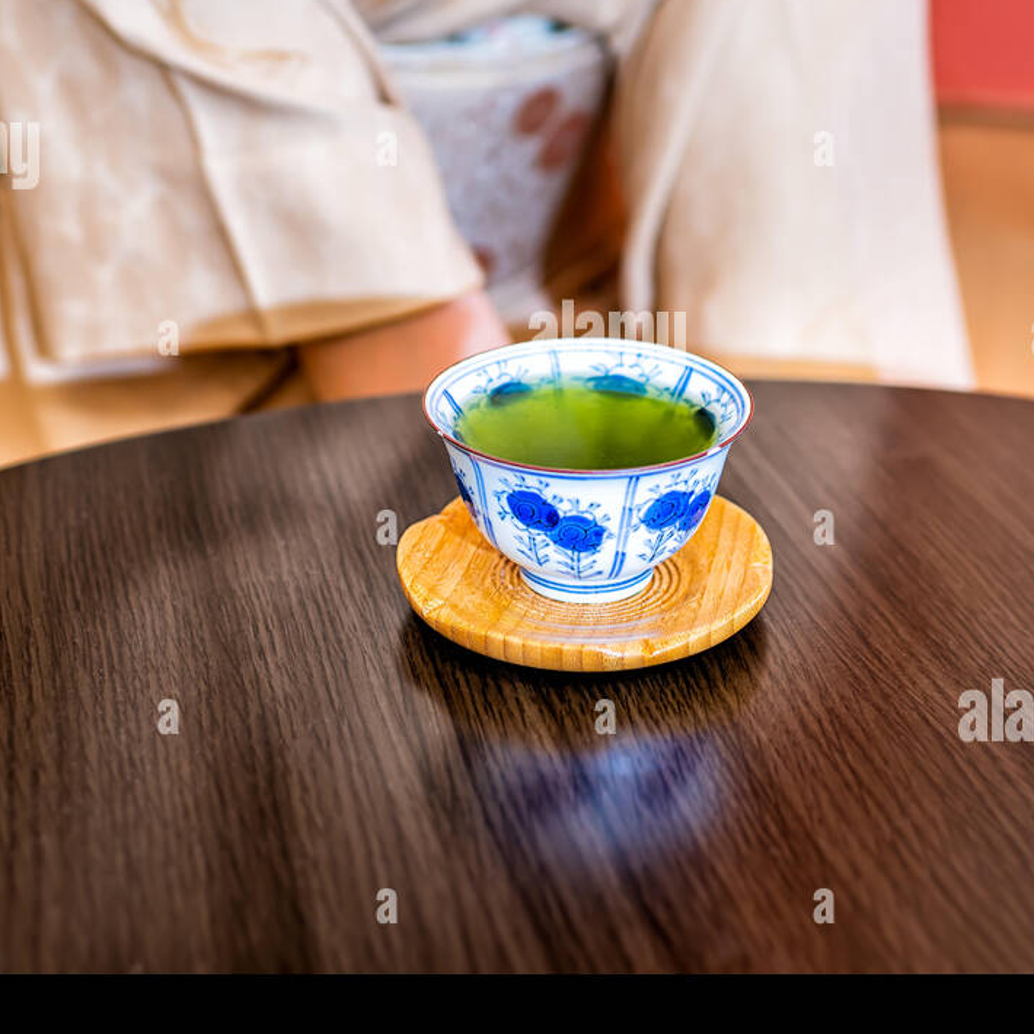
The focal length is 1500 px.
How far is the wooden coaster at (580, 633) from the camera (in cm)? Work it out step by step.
Edges: (399, 582), (773, 580)
Real span ≈ 14.2 cm
Span in the image = √((773 - 399)² + (582 - 580)²) = 374 px
Distance = focal length · real span / span in the image = 1500 · 14.2 / 374 = 57.0 cm
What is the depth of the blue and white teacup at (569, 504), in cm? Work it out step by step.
Edges: (423, 408), (751, 408)
Real span ≈ 12.2 cm
Span in the image = 751 - 423 = 328 px
Distance = focal length · real span / span in the image = 1500 · 12.2 / 328 = 55.8 cm
